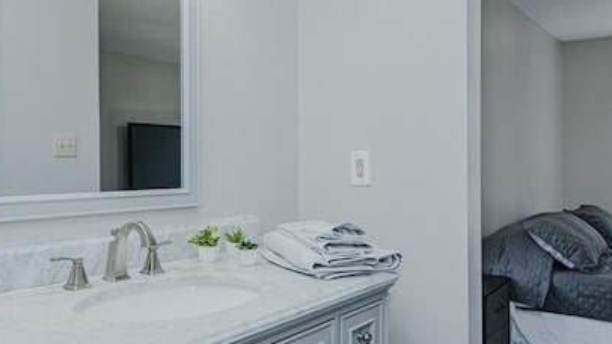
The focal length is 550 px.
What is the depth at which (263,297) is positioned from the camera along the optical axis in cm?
118

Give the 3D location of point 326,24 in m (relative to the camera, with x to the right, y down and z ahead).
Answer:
(0.08, -0.54, 2.01)

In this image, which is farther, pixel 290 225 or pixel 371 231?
pixel 371 231

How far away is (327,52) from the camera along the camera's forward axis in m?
2.00

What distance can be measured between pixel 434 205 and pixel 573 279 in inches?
66.6

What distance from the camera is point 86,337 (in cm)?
90

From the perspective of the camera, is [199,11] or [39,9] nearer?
[39,9]

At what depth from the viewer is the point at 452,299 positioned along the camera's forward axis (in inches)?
68.9

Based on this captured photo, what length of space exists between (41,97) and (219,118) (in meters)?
0.56

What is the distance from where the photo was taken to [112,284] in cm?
130

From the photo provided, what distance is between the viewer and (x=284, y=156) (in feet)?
6.56

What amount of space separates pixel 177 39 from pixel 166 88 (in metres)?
0.15

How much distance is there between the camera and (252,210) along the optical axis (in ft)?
6.11

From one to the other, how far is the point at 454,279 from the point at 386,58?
77 cm

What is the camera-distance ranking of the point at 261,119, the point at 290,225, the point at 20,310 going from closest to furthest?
the point at 20,310
the point at 290,225
the point at 261,119

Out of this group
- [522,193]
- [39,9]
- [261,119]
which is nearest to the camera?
[39,9]

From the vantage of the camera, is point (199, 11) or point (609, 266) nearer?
point (199, 11)

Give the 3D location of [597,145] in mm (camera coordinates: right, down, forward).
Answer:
(2923, -265, 5419)

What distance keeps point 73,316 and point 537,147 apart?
14.9 feet

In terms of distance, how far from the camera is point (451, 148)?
173cm

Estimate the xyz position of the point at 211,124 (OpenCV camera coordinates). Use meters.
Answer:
(-0.29, -0.15, 1.71)

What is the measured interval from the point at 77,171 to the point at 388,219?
99 centimetres

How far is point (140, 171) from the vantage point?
5.01 feet
